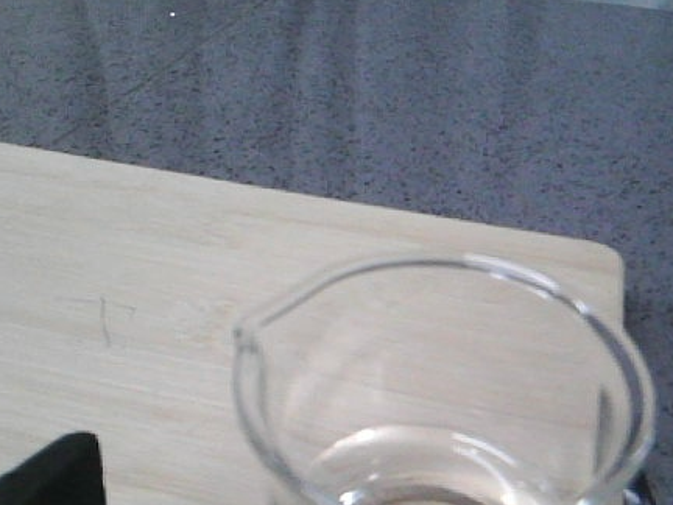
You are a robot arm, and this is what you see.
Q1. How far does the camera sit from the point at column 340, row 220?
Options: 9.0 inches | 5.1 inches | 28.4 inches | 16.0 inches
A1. 9.0 inches

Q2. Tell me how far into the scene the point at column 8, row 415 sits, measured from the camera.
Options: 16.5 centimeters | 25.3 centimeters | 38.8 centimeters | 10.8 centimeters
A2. 16.5 centimeters

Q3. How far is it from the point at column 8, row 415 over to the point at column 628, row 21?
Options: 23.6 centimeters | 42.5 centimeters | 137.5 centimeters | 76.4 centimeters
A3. 42.5 centimeters

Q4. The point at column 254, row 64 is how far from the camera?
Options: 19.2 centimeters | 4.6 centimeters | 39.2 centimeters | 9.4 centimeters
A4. 39.2 centimeters

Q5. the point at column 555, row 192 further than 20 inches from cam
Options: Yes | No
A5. No

